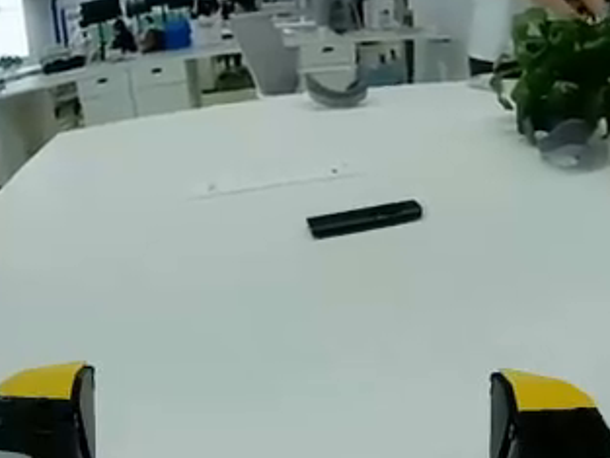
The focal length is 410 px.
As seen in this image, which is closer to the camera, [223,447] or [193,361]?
[223,447]

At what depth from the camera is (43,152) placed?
35.44 inches

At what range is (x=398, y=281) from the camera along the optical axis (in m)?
0.42

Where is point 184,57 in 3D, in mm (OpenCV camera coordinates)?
(-778, -1078, 2388)

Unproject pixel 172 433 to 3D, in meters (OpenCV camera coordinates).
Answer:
(-0.099, 0.161, 0.279)

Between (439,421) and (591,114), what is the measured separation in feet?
2.12

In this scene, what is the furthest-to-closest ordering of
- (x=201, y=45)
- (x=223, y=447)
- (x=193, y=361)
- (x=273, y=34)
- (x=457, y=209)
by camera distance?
1. (x=201, y=45)
2. (x=273, y=34)
3. (x=457, y=209)
4. (x=193, y=361)
5. (x=223, y=447)

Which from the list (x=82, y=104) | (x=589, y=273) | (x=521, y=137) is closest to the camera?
(x=589, y=273)

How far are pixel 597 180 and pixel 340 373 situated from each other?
562 millimetres

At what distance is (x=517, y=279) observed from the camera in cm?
40.2

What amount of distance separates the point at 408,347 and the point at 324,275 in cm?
13.2

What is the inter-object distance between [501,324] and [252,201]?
1.275ft

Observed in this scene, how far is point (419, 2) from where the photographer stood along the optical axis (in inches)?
122.24

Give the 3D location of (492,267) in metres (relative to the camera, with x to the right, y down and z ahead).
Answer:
(0.207, 0.049, 0.426)

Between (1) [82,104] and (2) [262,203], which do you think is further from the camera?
(1) [82,104]

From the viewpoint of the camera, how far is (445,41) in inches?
110.53

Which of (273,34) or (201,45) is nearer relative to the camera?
(273,34)

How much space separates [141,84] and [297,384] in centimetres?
255.5

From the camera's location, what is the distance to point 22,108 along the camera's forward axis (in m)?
2.43

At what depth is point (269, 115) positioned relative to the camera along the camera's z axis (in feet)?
3.30

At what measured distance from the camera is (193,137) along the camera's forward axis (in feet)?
2.95

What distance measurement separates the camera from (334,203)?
58.5cm

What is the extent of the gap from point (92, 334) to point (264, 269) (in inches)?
7.91
